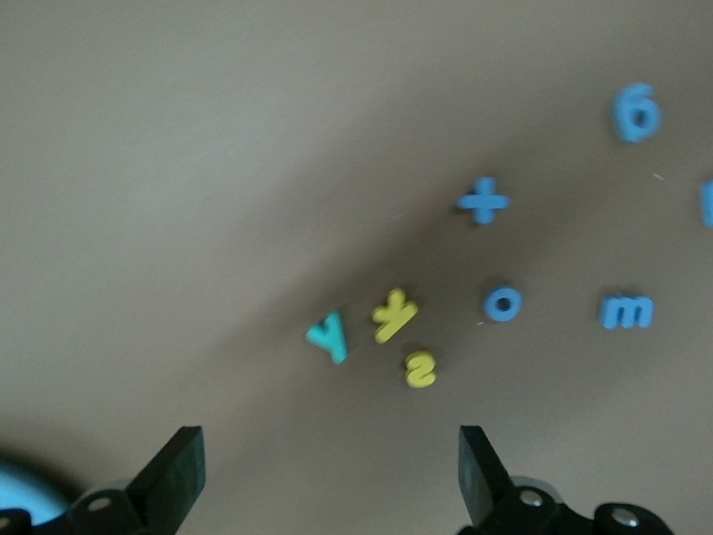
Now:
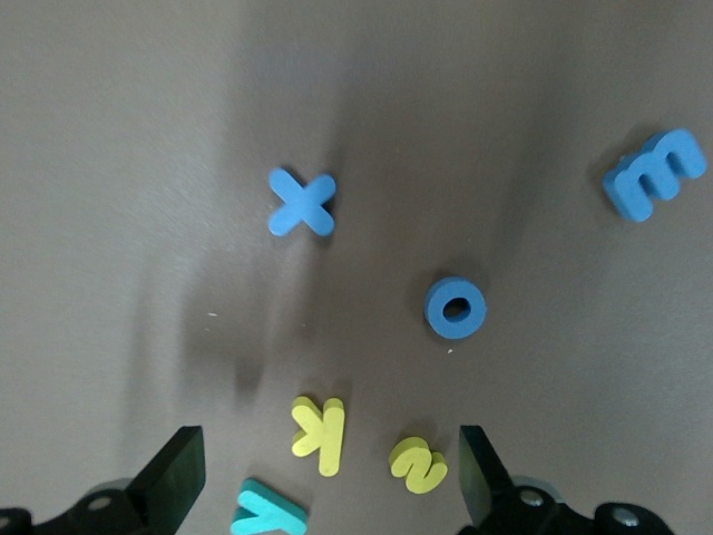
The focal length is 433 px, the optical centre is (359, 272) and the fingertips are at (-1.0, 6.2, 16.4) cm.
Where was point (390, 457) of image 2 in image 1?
[409, 356]
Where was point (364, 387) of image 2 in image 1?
[429, 309]
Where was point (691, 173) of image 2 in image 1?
[640, 322]
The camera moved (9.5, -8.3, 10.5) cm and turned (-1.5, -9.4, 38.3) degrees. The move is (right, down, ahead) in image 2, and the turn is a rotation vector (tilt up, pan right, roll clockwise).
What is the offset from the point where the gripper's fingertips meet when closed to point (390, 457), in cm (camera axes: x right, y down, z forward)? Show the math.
Match in image 1: (409, 356)
Lens distortion: small
With the camera's turn undone = (409, 356) rotated by (1.5, 9.4, -38.3) degrees = (517, 274)
Disparity in y = 274 − 457 = -183 px
Pixels from centre = 274 − 272 = 2 px
Depth = (focal length × move down − pixels from centre × move ahead) ÷ disparity = (433 × (-8.3) − 2 × 10.5) ÷ (-183) = (-3593.9 − 21) ÷ (-183) = -3614.9 ÷ (-183) = 19.8 cm
Right of the camera = (x − centre x) × depth ÷ focal length = (390 − 359) × 19.8 ÷ 433 = 1.4 cm
Down from the camera = (y − centre y) × depth ÷ focal length = (457 − 272) × 19.8 ÷ 433 = 8.5 cm
From the fingertips = (right, down, depth) − fingertips = (1.4, 8.5, 19.8) − (-1.0, 6.2, 16.4) = (2.4, 2.3, 3.4) cm
Between the fingers? no
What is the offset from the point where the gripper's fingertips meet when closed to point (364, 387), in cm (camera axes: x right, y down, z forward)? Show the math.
Match in image 1: (429, 309)
Lens distortion: small
With the camera's turn undone = (429, 309) rotated by (1.5, 9.4, -38.3) degrees = (504, 223)
Disparity in y = 223 − 387 = -164 px
Pixels from centre = 223 − 272 = -49 px
Depth = (focal length × move down − pixels from centre × move ahead) ÷ disparity = (433 × (-8.3) − (-49) × 10.5) ÷ (-164) = (-3593.9 − (-514.5)) ÷ (-164) = -3079.4 ÷ (-164) = 18.8 cm
Right of the camera = (x − centre x) × depth ÷ focal length = (364 − 359) × 18.8 ÷ 433 = 0.2 cm
Down from the camera = (y − centre y) × depth ÷ focal length = (387 − 272) × 18.8 ÷ 433 = 5.0 cm
From the fingertips = (right, down, depth) − fingertips = (0.2, 5.0, 18.8) − (-1.0, 6.2, 16.4) = (1.2, -1.2, 2.4) cm
Between the fingers? no
